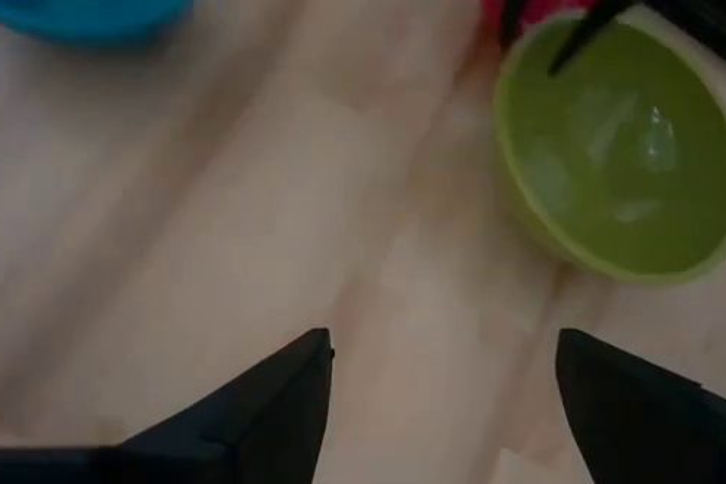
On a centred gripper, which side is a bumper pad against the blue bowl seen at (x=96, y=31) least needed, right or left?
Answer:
right
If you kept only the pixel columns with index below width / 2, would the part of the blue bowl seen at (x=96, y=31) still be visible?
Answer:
yes
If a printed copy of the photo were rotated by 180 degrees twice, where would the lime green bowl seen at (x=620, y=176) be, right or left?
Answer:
right
